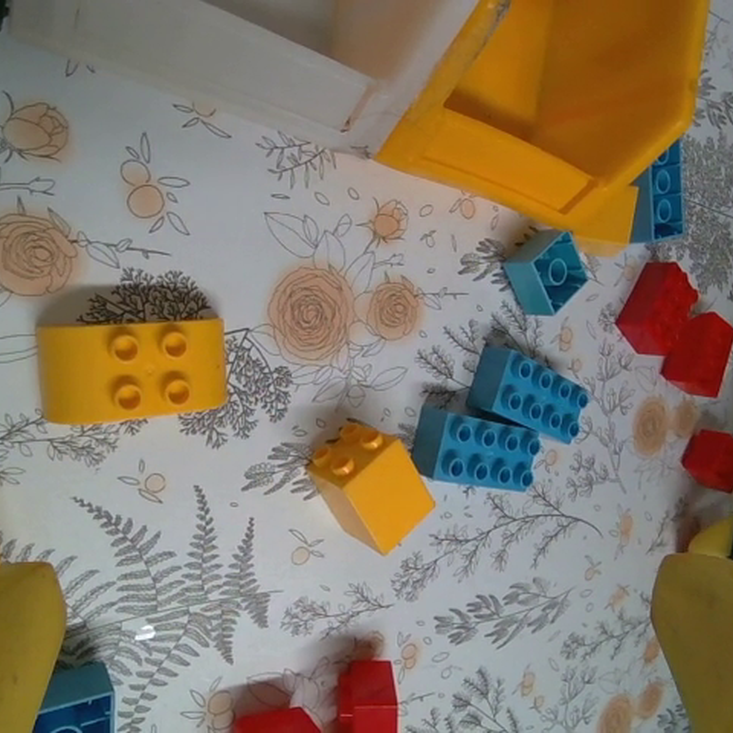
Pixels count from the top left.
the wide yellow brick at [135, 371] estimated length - 6cm
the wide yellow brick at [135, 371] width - 3cm
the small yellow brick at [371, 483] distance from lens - 23cm
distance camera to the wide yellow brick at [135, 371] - 19cm
